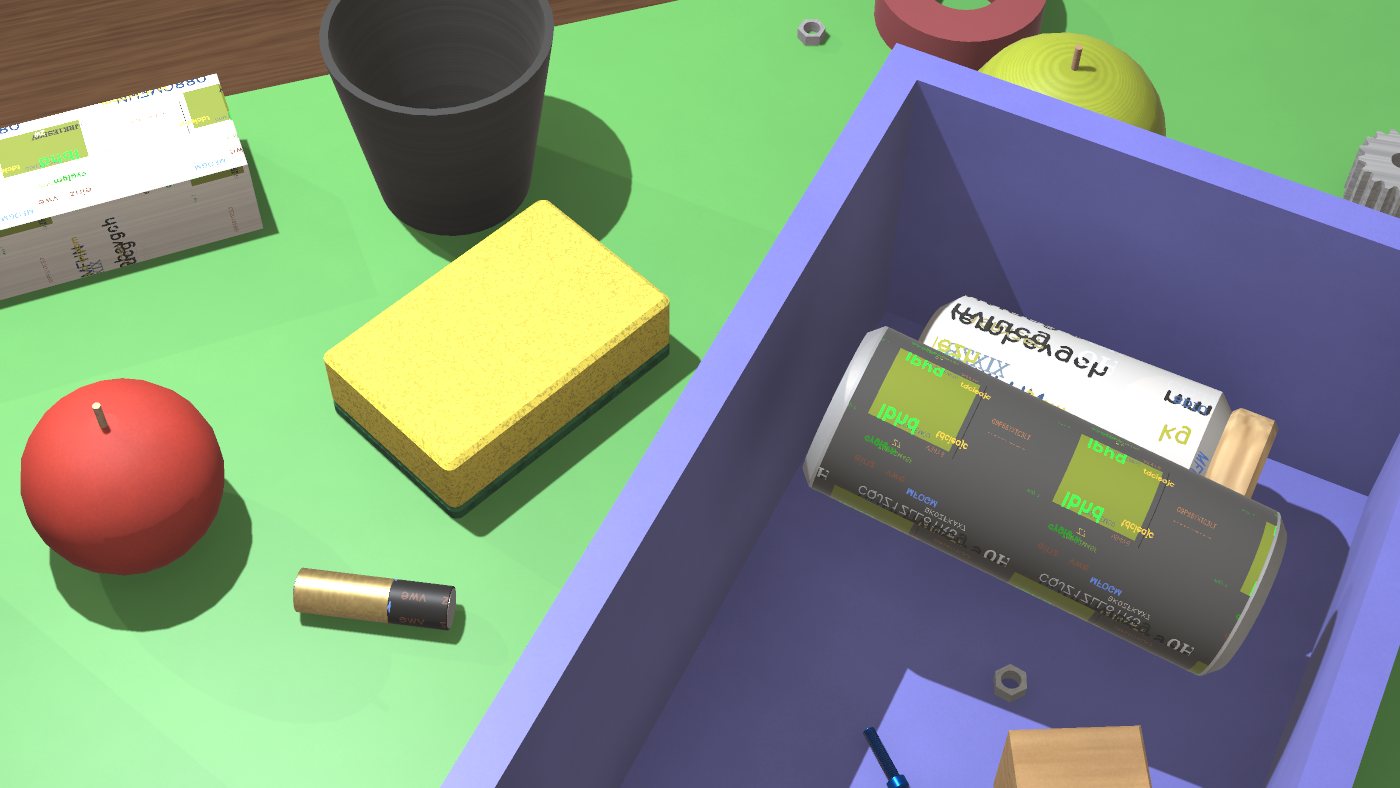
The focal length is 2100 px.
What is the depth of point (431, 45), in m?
0.772
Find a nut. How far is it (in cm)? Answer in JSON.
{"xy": [813, 27], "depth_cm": 83.2}
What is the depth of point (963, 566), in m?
0.686
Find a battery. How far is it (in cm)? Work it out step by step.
Position in the image: (374, 599)
Edge pixels: (293, 589), (454, 608)
Size in the image = √((454 - 293)² + (608 - 589)²) = 162 px
Actual size ≈ 5.2 cm
Distance from the camera = focal length × actual size / size in the image = 2100 × 5.2 / 162 = 67.4 cm
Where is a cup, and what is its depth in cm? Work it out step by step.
Position in the image: (437, 68)
Edge pixels: (349, 118), (540, 118)
Size in the image = 540 - 349 = 191 px
Actual size ≈ 6.6 cm
Distance from the camera = focal length × actual size / size in the image = 2100 × 6.6 / 191 = 72.6 cm
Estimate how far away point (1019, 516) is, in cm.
59.3
